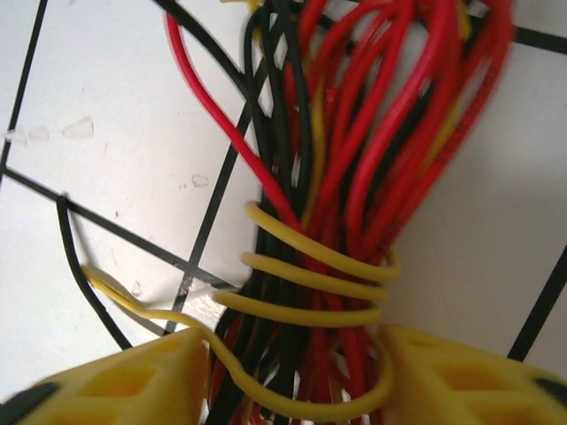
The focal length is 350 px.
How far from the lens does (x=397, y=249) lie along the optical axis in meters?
0.102

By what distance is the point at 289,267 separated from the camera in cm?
7.5

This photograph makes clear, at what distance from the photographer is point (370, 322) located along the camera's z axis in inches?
3.09

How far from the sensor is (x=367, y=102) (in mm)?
84

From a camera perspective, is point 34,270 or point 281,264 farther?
point 34,270

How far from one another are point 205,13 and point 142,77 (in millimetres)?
32

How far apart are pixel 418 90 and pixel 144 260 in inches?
4.17

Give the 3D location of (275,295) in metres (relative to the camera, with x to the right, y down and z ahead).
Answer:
(-0.002, 0.018, 0.082)

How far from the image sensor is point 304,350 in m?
0.082

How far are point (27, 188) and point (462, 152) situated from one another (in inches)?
6.45

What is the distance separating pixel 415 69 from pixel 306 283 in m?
0.051

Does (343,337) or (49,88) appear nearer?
(343,337)

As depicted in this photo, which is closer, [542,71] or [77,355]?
[542,71]

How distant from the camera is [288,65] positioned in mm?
93

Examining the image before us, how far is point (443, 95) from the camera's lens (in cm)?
7.9

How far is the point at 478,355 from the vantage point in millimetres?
71

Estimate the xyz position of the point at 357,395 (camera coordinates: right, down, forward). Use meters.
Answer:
(0.016, 0.040, 0.077)
